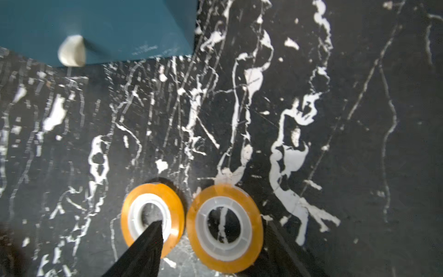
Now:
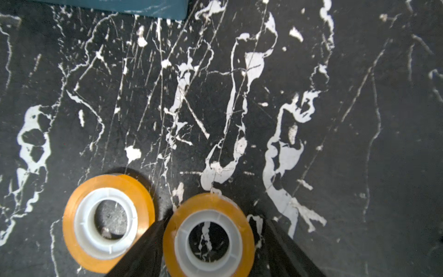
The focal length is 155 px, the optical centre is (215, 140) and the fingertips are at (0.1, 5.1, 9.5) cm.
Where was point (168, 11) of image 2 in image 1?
[179, 50]
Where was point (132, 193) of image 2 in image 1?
[166, 198]
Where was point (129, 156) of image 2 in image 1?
[159, 168]
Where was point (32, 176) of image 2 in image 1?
[99, 186]
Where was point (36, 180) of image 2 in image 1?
[101, 189]
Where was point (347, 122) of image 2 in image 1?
[354, 119]
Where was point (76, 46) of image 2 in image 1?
[120, 89]
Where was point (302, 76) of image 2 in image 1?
[301, 81]
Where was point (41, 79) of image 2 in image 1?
[100, 116]
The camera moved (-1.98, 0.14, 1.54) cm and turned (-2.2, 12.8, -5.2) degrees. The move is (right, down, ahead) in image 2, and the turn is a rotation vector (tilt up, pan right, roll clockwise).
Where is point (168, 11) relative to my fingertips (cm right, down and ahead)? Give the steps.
In image 1: (179, 50)
Lens distortion: small
Without the rotation = (179, 50) rotated by (2.2, -12.8, 5.2) degrees = (148, 30)
Shift in x = 148 - 168 = -20 px
Pixels from centre = 148 - 215 = -67 px
Depth = (focal length * move right - pixels from centre * move ahead) / shift = (155 * (-1.98) - (-67) * 1.54) / (-20) = (-306.9 - (-103.18)) / (-20) = -203.72 / (-20) = 10.2 cm
Right of the camera: about -3.0 cm
Down from the camera: about -7.9 cm
From the fingertips = (right, down, depth) - fingertips = (-3.0, -7.9, 10.2) - (0.1, 5.1, 9.5) = (-3.1, -13.0, 0.7) cm
Between the fingers? no
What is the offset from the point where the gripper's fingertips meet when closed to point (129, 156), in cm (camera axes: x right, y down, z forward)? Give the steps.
In image 1: (159, 168)
Lens distortion: small
Without the rotation = (159, 168) rotated by (2.2, -12.8, 5.2) degrees = (114, 157)
Shift in x = 114 - 129 = -15 px
Pixels from centre = 114 - 215 = -101 px
Depth = (focal length * move right - pixels from centre * move ahead) / shift = (155 * (-1.98) - (-101) * 1.54) / (-15) = (-306.9 - (-155.54)) / (-15) = -151.36 / (-15) = 10.1 cm
Right of the camera = (x - centre x) * depth / focal length = (129 - 215) * 10.1 / 155 = -5.6 cm
Down from the camera = (y - centre y) * depth / focal length = (156 - 140) * 10.1 / 155 = 1.0 cm
From the fingertips = (right, down, depth) - fingertips = (-5.6, 1.0, 10.1) - (0.1, 5.1, 9.5) = (-5.7, -4.1, 0.6) cm
Between the fingers? no
